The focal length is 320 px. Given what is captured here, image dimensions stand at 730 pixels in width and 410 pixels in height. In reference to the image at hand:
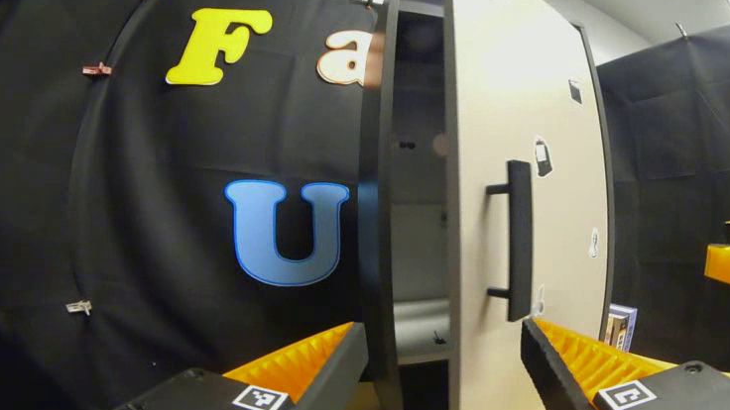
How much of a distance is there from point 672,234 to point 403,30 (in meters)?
1.197

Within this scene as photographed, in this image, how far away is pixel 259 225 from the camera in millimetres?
758

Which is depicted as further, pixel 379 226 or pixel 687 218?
pixel 687 218

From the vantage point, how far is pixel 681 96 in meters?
0.657

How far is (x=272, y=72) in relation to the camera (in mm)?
798

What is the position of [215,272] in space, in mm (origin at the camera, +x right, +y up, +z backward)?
(-386, -198, -732)

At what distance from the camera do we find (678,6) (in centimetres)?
83.8

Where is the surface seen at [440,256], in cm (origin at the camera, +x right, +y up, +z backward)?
(16.7, -13.3, -69.2)

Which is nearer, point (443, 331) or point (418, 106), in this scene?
point (443, 331)

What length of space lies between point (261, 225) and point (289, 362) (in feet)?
2.237

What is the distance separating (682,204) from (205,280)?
154.5cm

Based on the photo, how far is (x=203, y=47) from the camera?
0.740 metres

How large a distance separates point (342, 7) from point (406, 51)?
51.3 cm

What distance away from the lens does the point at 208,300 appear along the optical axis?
0.724 m

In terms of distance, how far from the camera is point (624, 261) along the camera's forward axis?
935mm

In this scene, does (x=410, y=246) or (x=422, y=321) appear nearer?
(x=422, y=321)

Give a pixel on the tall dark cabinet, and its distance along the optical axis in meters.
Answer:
(380,211), 0.365 meters

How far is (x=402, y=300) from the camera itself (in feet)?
2.227
